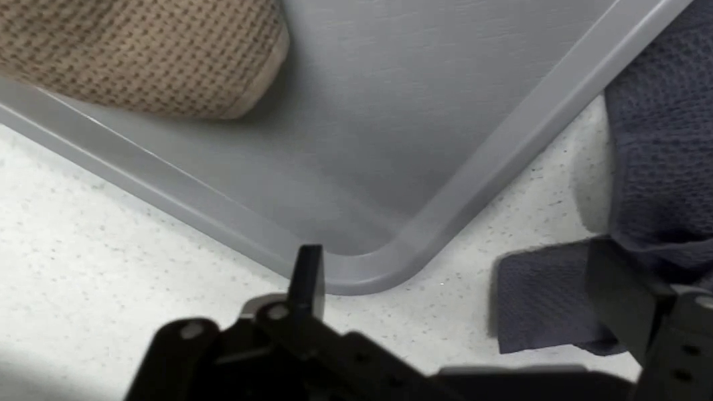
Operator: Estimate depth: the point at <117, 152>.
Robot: Approximately 271 millimetres.
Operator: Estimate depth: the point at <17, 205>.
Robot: Approximately 302 millimetres.
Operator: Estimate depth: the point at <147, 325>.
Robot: Approximately 351 millimetres.
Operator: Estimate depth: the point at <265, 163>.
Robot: Approximately 280 millimetres.
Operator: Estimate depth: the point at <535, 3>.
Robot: Approximately 231 millimetres.
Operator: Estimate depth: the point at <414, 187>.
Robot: Approximately 285 millimetres.
